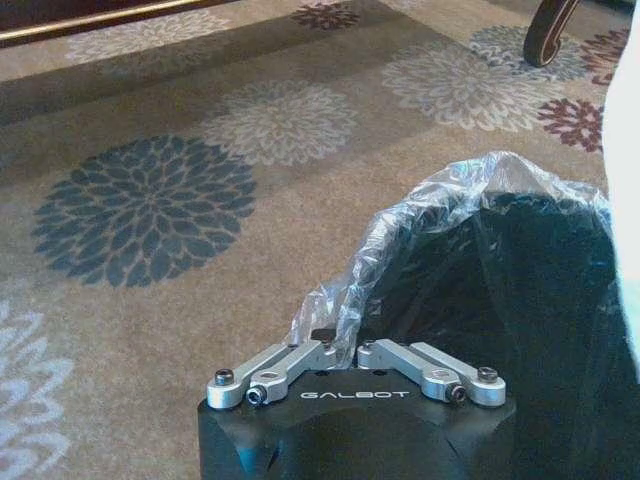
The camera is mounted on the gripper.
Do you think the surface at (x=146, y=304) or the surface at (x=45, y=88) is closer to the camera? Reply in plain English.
The surface at (x=146, y=304) is nearer the lens.
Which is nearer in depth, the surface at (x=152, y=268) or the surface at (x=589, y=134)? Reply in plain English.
The surface at (x=152, y=268) is closest.
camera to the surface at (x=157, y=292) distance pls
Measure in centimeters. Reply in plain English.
57.6 centimeters from the camera.
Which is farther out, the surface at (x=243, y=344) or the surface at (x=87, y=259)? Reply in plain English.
Farther: the surface at (x=87, y=259)
